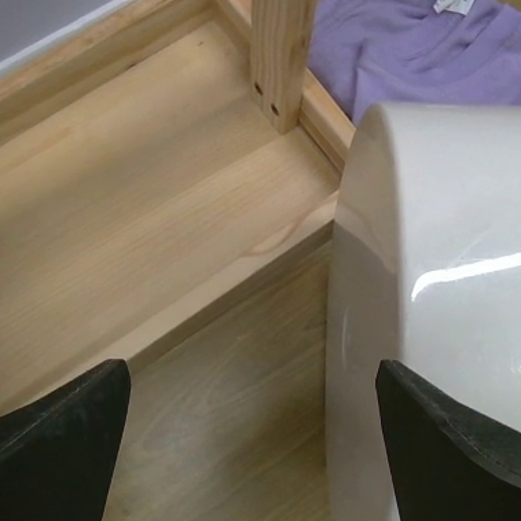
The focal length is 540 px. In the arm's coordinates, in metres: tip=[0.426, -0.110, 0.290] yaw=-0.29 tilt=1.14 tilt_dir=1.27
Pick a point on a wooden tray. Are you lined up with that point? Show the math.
Wooden tray: pixel (70, 222)
Spot straight below the gripper: (257, 421)
Gap right in the image ≈ -0.152 m
Gap up in the image ≈ 0.155 m
Image right, in the arm's axes = (cos(yaw), sin(yaw)) = (cos(-0.29), sin(-0.29)) = (0.958, -0.286)
Image up, in the arm's axes = (-sin(yaw), cos(yaw)) = (0.286, 0.958)
Move = gap right * image right + gap up * image up = -0.152 * (0.958, -0.286) + 0.155 * (0.286, 0.958) = (-0.101, 0.192) m
New position = tip + move = (0.426, -0.110) + (-0.101, 0.192) = (0.325, 0.082) m
Length of the move = sqrt((-0.101)^2 + 0.192^2) = 0.217 m
Lined up (within 0.02 m)? 0.217 >= 0.02, so no
